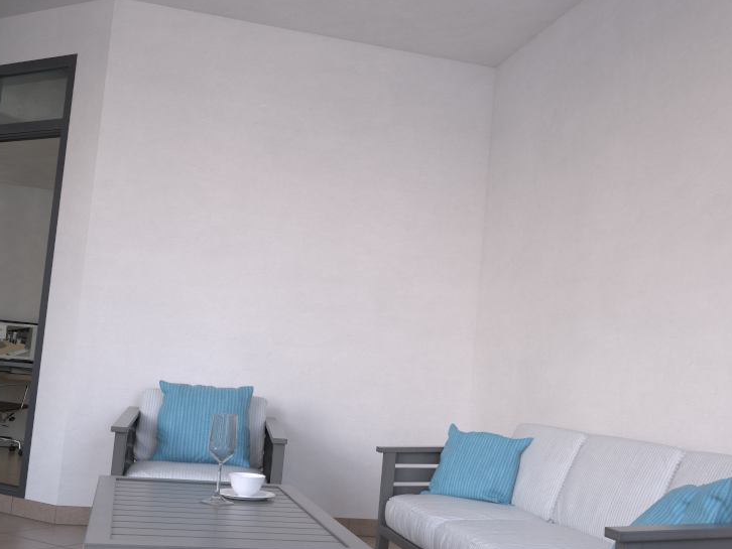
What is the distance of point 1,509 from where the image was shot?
16.2ft

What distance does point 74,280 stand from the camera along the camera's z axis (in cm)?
490

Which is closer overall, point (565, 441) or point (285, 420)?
point (565, 441)

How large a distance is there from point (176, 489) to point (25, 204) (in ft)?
23.3

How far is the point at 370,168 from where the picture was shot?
5338mm

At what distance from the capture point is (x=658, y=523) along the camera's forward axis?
239 cm

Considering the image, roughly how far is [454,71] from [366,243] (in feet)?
4.01

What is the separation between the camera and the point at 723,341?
314 cm

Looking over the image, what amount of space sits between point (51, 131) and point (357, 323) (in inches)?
81.5

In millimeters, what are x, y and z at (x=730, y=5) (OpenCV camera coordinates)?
(1356, -1001, 3339)

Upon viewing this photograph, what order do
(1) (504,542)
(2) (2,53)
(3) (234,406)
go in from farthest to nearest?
(2) (2,53) > (3) (234,406) > (1) (504,542)

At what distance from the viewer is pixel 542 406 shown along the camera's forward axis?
14.5 ft

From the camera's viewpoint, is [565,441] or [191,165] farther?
[191,165]

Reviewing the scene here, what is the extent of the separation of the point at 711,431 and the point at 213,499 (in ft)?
5.73

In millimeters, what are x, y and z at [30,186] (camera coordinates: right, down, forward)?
(-3503, -914, 9431)

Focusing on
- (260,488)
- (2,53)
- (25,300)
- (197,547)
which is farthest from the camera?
(25,300)

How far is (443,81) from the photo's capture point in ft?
18.1

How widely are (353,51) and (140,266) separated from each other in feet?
5.86

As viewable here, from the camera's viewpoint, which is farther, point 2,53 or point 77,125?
point 2,53

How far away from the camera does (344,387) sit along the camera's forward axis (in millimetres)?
5180

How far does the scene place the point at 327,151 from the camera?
528cm

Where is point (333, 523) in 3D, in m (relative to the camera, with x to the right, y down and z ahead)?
(-0.10, 0.74, 2.62)

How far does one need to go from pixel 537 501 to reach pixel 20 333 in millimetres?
6951
